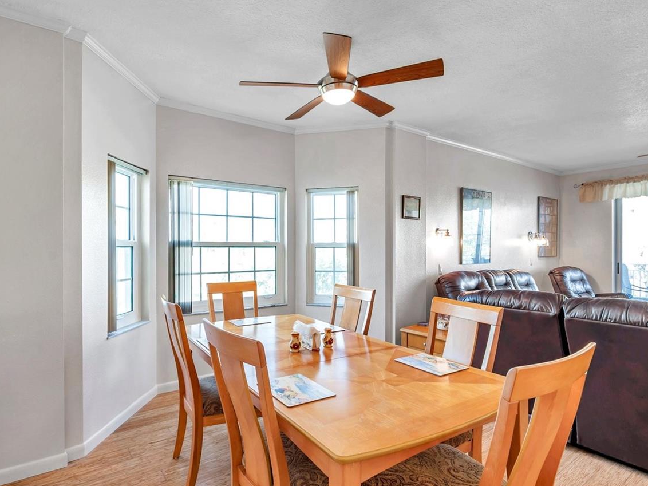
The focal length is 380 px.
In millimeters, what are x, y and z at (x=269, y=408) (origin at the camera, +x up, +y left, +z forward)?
(-539, 181, 1202)

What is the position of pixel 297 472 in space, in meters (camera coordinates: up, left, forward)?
(-0.85, 0.10, 1.37)

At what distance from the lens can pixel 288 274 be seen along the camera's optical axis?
4244mm

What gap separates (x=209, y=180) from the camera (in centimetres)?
366

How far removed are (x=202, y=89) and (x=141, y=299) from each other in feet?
6.18

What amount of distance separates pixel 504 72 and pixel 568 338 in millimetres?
1982

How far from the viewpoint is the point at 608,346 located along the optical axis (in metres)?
2.35

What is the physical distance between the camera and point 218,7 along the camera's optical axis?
207cm

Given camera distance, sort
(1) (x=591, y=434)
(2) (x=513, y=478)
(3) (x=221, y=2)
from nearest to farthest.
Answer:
(2) (x=513, y=478) → (3) (x=221, y=2) → (1) (x=591, y=434)

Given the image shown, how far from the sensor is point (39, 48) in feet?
7.00

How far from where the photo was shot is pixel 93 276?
2399mm

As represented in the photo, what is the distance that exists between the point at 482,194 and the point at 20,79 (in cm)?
520

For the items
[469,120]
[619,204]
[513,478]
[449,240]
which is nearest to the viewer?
[513,478]

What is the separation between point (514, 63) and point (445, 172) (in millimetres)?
2161

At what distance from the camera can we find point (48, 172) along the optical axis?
83.5 inches

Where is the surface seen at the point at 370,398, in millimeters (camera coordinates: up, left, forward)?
(-586, -168, 1415)

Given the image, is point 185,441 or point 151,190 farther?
point 151,190

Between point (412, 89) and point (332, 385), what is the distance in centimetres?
267

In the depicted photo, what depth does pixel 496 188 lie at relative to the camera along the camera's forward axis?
5.74 m

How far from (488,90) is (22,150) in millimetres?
3444

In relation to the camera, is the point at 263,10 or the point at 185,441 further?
the point at 185,441

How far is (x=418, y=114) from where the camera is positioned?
3928mm

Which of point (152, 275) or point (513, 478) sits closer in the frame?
point (513, 478)
